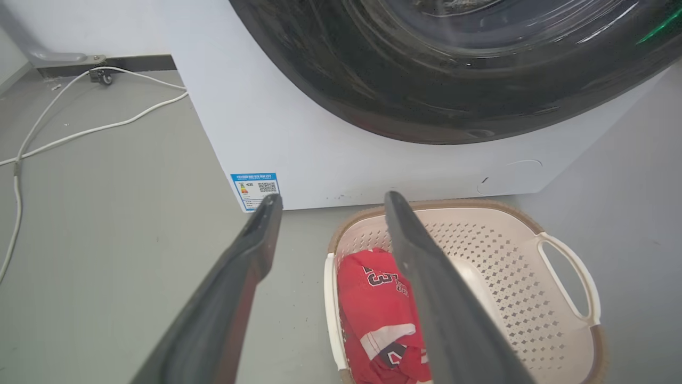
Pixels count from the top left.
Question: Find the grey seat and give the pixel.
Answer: Not in this picture.

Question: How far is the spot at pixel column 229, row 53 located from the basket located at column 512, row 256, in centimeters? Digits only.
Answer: 46.1

